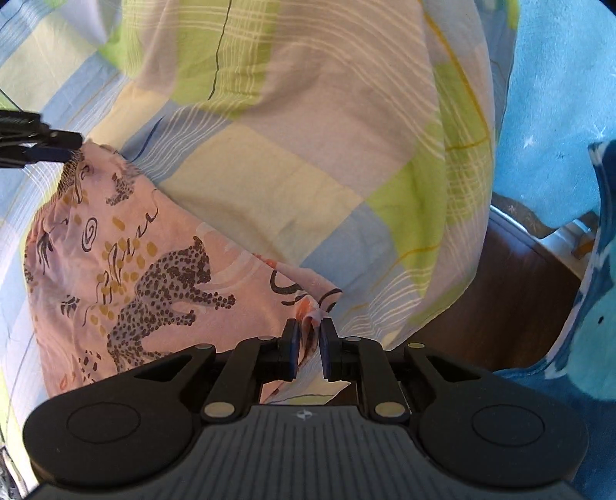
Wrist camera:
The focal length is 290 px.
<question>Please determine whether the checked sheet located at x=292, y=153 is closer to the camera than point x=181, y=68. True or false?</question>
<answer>True</answer>
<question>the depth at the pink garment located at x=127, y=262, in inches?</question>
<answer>7 inches</answer>
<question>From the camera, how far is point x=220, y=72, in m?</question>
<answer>0.23 meters</answer>
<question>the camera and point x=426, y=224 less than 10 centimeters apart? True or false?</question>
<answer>False</answer>
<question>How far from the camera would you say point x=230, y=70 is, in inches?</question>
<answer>9 inches</answer>
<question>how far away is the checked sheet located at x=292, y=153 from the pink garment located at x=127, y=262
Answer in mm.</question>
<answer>141 millimeters</answer>
